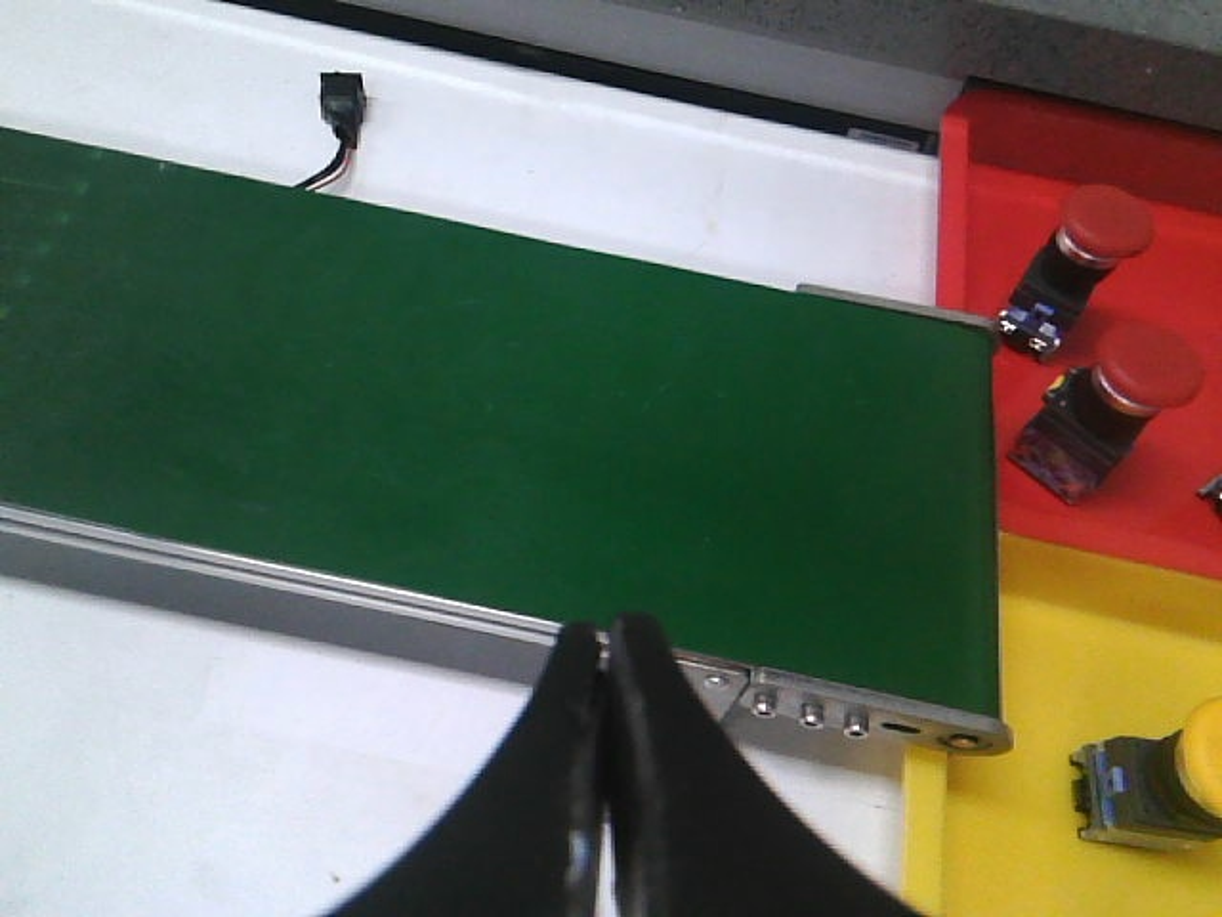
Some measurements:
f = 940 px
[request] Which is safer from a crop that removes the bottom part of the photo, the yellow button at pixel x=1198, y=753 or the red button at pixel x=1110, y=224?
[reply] the red button
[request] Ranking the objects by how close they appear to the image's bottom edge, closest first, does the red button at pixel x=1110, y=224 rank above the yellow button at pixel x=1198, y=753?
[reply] no
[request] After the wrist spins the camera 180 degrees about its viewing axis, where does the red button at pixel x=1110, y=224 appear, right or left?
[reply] left
